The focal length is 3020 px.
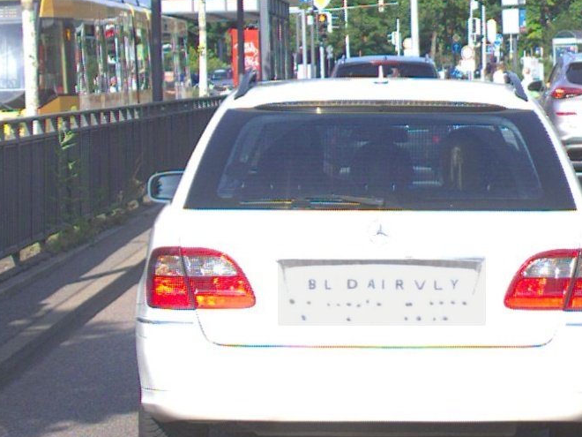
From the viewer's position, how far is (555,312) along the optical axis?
10.1 meters

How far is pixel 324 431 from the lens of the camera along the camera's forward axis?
395 inches

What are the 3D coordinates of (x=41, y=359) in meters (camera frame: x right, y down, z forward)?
(-1.21, 0.68, 14.80)

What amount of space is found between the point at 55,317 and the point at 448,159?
6.84 meters

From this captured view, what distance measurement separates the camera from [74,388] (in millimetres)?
14363

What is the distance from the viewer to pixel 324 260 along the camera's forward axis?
397 inches

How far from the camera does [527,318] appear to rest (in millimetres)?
10054

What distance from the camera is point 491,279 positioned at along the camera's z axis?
10.1 meters

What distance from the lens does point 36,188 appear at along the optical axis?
19413mm

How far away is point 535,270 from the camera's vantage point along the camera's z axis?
396 inches

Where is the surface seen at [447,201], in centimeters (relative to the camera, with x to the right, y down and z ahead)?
(53, -6, 1025)

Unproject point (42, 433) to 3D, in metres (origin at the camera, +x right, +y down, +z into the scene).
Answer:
(-1.04, 0.90, 12.83)

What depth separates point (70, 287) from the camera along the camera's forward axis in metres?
18.7
